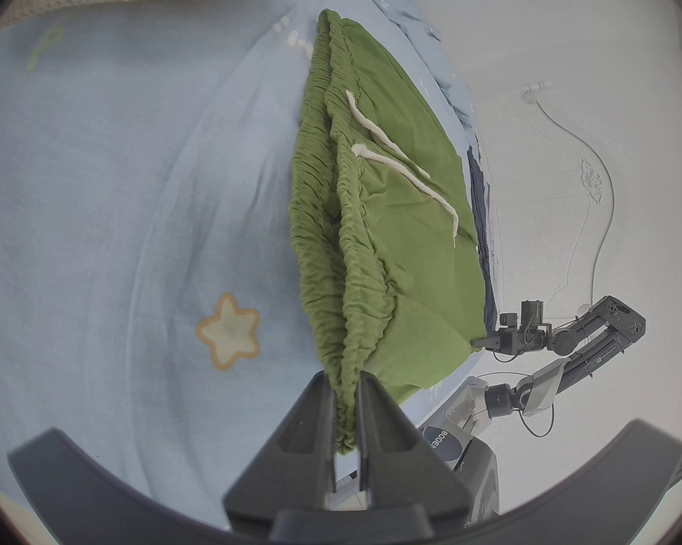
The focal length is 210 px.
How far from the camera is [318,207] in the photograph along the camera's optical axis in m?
0.113

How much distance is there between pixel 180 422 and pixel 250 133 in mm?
160

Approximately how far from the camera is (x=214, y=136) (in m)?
0.091

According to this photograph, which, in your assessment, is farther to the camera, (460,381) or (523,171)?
(523,171)

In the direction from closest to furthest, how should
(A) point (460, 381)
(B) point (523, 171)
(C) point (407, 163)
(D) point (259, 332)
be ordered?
(D) point (259, 332), (C) point (407, 163), (A) point (460, 381), (B) point (523, 171)

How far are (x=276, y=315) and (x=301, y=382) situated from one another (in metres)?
0.047

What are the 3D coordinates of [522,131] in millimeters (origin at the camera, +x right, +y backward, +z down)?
(973, -756, -745)

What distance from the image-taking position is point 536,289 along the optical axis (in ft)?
2.308

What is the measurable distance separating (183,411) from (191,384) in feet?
0.049

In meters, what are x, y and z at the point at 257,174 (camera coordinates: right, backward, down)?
(-0.049, -0.110, -0.057)

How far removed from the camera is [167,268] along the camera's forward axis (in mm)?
78

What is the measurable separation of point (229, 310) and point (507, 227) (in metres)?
1.138

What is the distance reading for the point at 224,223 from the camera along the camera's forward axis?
3.85 inches

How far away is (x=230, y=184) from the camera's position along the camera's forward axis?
0.327 ft

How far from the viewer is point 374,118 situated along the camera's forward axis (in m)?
0.158

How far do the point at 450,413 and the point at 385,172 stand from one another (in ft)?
1.393

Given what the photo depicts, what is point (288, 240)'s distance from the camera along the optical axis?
12.6 cm

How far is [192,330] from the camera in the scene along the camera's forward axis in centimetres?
8.4

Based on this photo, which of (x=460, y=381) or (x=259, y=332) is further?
(x=460, y=381)

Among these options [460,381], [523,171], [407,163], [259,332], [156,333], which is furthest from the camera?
[523,171]

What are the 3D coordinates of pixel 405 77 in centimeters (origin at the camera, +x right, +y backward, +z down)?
(10.5, -25.6, -32.0)

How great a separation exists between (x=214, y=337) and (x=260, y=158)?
0.337ft

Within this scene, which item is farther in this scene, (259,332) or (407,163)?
(407,163)
